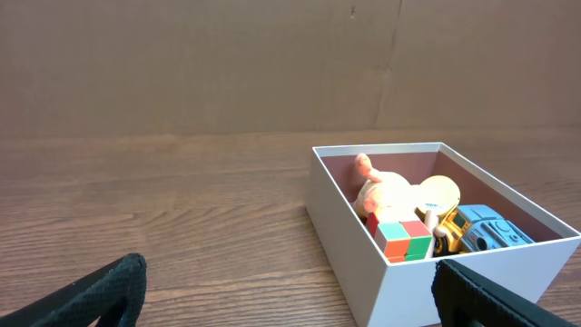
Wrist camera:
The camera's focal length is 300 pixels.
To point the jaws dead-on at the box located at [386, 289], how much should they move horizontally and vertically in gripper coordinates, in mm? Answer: Aligning the claw with the box located at [386, 289] in the gripper's own frame takes 72 millimetres to the right and 108 millimetres down.
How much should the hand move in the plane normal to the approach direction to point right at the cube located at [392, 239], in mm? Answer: Shift 100 millimetres to the right and 121 millimetres down.
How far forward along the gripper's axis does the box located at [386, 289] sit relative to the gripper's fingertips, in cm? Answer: Roughly 8.6 centimetres ahead of the tips.
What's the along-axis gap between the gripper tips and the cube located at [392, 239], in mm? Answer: Still 158 millimetres.
